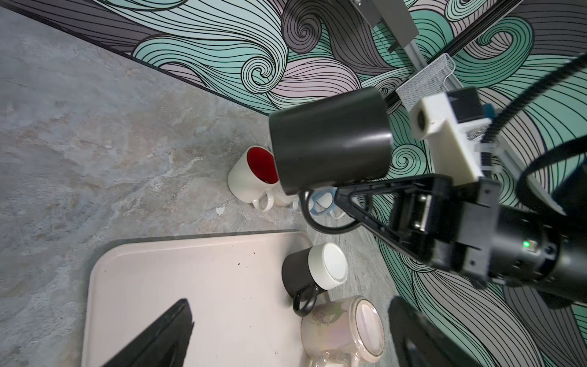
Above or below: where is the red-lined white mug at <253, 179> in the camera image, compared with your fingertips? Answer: Above
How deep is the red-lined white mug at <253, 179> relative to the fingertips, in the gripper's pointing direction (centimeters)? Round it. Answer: 28cm
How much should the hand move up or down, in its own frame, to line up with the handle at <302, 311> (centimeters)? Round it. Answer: 23cm down
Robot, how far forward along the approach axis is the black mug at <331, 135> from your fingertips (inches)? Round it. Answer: 4in
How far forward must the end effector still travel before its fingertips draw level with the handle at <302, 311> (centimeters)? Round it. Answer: 16cm
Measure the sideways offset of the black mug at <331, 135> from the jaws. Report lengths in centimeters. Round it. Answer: 4cm to the right
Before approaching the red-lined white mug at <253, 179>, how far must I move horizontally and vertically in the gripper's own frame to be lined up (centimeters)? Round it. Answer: 6cm to the left; 6cm down
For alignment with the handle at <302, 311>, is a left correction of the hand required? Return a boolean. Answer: False
